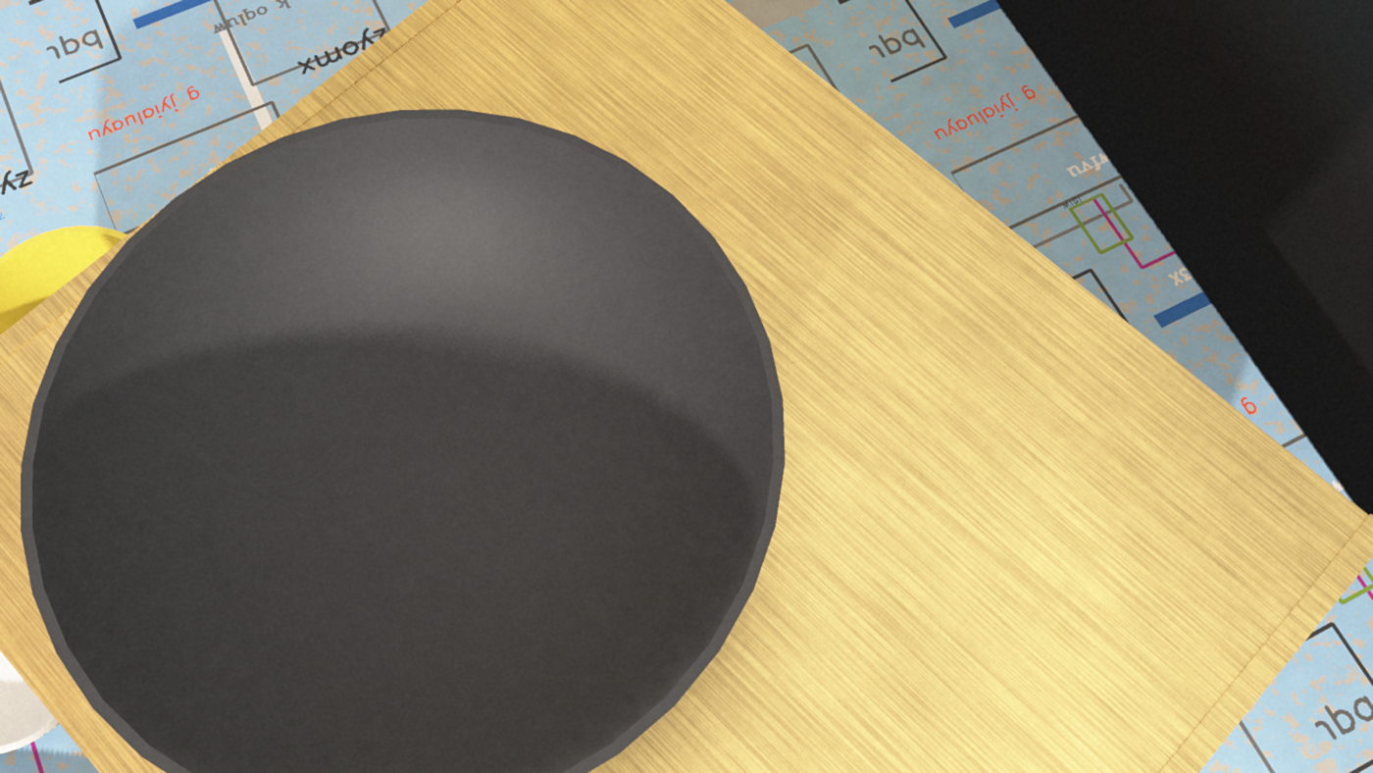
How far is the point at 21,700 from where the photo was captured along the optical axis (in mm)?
599

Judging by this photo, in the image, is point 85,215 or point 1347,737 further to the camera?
point 85,215

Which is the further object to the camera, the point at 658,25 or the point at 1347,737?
the point at 1347,737

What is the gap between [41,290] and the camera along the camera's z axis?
598 millimetres

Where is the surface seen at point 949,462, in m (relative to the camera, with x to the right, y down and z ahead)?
(0.081, 0.023, 0.398)

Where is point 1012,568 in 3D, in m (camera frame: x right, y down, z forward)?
(0.098, 0.054, 0.386)

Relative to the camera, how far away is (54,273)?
1.957ft

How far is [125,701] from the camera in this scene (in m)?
0.318

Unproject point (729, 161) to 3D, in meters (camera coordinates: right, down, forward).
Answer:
(0.014, -0.076, 0.438)

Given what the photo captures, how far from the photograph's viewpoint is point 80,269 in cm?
60.1

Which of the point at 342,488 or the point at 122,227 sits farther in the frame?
the point at 122,227

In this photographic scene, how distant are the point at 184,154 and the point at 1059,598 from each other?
54.2 cm

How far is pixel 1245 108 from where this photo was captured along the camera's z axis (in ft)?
2.396

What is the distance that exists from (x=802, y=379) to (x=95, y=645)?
215 millimetres

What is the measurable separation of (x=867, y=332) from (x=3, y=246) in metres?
0.508

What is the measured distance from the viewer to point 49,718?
588 millimetres

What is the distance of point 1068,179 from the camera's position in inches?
27.68

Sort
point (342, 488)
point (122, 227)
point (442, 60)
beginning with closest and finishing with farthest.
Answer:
1. point (342, 488)
2. point (442, 60)
3. point (122, 227)

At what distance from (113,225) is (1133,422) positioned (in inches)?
21.40

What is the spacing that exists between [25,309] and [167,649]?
319mm

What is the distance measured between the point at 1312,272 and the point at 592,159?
0.534 metres

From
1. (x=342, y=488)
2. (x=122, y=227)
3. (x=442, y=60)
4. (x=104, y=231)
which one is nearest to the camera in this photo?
(x=342, y=488)

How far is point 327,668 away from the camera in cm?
36.6
